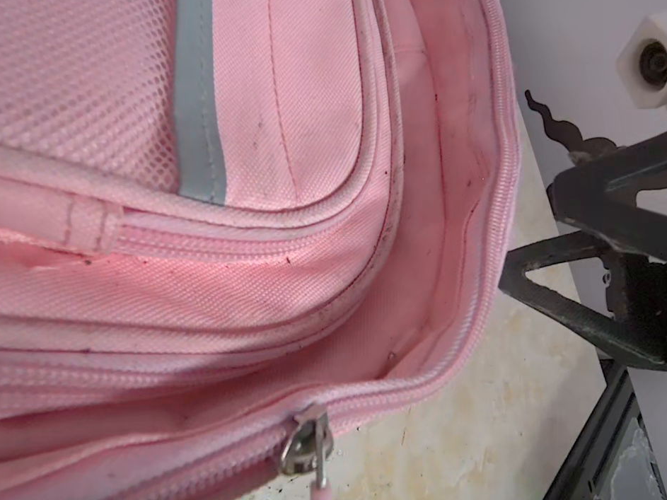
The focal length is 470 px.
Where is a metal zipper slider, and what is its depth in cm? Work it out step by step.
Location: (306, 448)
Opposite edges: (302, 473), (314, 403)
Size in pixels = sqrt((314 - 302)^2 + (473 - 403)^2) = 71 px
Real size ≈ 1.4 cm
Depth = focal length * real size / size in pixels = 470 * 1.4 / 71 = 9.3 cm
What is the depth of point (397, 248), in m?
0.158
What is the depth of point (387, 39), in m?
0.185
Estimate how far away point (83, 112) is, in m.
0.093
